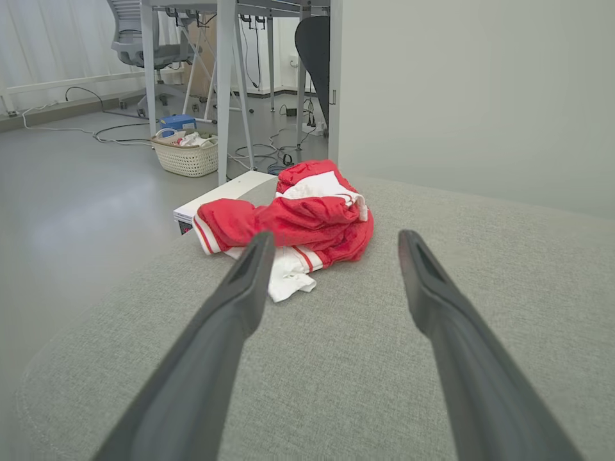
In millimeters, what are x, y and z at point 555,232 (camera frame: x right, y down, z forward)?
(307, 2, 364)

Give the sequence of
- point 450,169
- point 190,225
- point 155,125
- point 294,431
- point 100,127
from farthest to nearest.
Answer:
1. point 100,127
2. point 155,125
3. point 190,225
4. point 450,169
5. point 294,431

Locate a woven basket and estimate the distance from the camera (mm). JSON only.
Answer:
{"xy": [186, 153], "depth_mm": 1369}

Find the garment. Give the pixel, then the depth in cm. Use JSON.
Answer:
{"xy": [293, 221], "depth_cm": 28.9}

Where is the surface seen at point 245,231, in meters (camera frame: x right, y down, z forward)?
(-0.060, 0.001, 0.307)

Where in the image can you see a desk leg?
(225, 89)

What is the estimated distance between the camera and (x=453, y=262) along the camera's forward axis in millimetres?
319

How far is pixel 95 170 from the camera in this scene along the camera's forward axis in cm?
159.4

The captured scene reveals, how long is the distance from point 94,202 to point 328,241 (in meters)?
1.338

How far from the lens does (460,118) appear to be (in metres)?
0.632

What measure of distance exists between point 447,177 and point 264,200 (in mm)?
444

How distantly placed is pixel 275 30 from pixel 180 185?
1762 millimetres

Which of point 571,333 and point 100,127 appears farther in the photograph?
point 100,127

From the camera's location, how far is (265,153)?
68.20 inches

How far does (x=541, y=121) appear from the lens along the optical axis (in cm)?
56.3

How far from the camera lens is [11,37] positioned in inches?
78.43

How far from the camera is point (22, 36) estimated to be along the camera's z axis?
204.6 cm

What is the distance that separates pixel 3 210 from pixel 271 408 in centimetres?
158.0

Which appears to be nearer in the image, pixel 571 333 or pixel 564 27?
pixel 571 333

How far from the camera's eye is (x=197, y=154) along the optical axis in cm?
136.6
